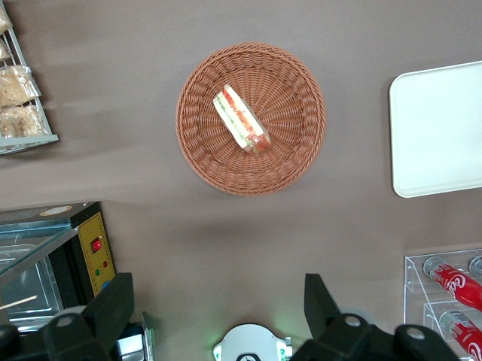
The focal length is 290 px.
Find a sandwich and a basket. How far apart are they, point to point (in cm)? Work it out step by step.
Sandwich: pixel (241, 119), depth ≈ 52.2 cm
Basket: pixel (203, 162), depth ≈ 61.0 cm
Offset in the image plane ≈ 10.5 cm
Depth offset = 61.0 - 52.2 = 8.8 cm
Distance = sqrt(offset in the image plane^2 + depth offset^2) = sqrt(10.5^2 + 8.8^2) = 13.7 cm
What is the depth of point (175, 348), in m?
0.763
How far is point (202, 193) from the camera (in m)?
0.663
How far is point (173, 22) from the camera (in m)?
0.580
